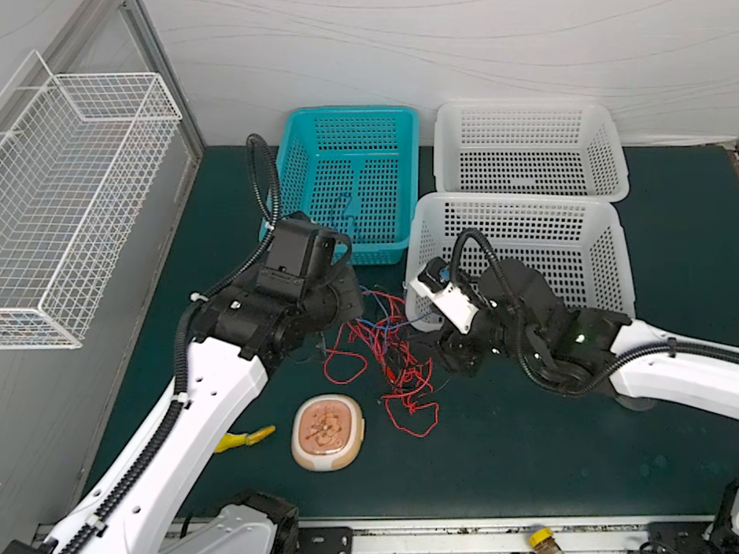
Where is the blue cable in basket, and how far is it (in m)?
(363, 208), 1.134 m
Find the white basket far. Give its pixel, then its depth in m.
(563, 149), 1.233 m
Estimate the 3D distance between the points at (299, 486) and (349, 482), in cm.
7.5
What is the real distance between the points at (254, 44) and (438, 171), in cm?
41.9
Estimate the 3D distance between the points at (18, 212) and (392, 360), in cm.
53.5
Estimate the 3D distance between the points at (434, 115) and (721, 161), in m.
0.633
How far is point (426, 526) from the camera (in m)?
0.787
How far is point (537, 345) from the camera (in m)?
0.613
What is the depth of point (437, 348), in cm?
69.3
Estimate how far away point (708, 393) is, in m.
0.506
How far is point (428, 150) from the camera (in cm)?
109.7
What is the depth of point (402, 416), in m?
0.860
